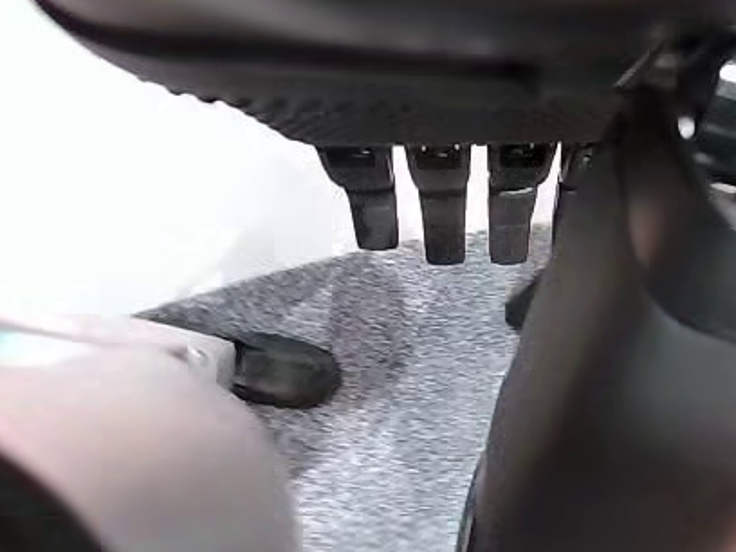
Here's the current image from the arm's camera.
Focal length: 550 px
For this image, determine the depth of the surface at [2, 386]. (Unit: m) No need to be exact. 0.12 m from the camera.
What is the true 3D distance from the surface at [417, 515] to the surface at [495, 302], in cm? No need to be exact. The distance is about 25 cm.
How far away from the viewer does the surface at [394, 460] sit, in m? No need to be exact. About 0.60 m.
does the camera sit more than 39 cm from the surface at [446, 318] Yes
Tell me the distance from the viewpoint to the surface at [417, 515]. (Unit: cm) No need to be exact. The surface at [417, 515] sits about 60 cm away.
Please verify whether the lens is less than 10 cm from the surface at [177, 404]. No
